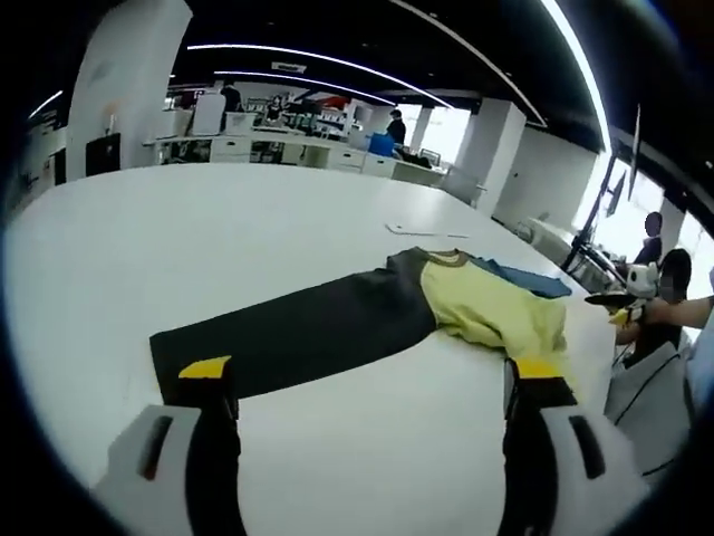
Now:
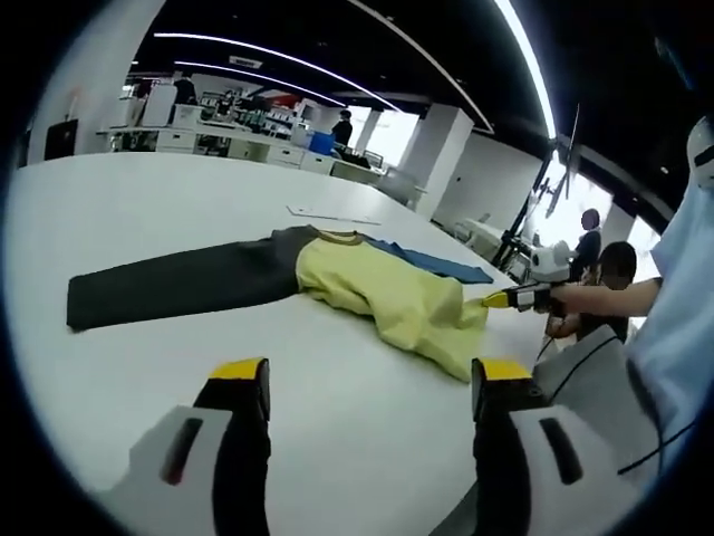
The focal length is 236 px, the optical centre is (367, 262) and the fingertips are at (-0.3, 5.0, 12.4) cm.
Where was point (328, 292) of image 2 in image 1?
[465, 327]
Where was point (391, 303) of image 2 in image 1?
[514, 331]
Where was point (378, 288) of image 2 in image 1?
[499, 316]
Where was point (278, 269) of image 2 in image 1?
[412, 306]
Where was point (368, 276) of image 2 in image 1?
[486, 303]
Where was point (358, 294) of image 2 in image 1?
[490, 326]
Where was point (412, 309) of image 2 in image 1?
[530, 336]
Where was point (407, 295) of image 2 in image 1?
[521, 320]
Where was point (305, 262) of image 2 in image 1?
[435, 296]
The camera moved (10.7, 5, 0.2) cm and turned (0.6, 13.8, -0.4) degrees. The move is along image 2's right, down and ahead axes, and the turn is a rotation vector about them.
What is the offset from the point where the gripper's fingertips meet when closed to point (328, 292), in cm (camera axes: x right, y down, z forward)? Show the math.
In image 1: (465, 327)
Lens distortion: too large to triangulate
Depth ≈ 30.0 cm
Right of the camera = (x - centre x) * depth / focal length = (328 - 367) * 30.0 / 236 = -5.0 cm
Down from the camera = (y - centre y) * depth / focal length = (292 - 262) * 30.0 / 236 = 3.8 cm
From the fingertips = (right, down, depth) - fingertips = (-5.0, 3.8, 30.0) - (-0.3, 5.0, 12.4) = (-4.7, -1.2, 17.6) cm
Between the fingers? no
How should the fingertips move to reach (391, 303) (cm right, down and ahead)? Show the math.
In image 1: (514, 331)
Lens distortion: too large to triangulate
Depth ≈ 31.8 cm
Right of the camera = (x - centre x) * depth / focal length = (391 - 367) * 31.8 / 236 = 3.2 cm
Down from the camera = (y - centre y) * depth / focal length = (303 - 262) * 31.8 / 236 = 5.5 cm
From the fingertips = (right, down, depth) - fingertips = (3.2, 5.5, 31.8) - (-0.3, 5.0, 12.4) = (3.5, 0.5, 19.4) cm
Between the fingers? no
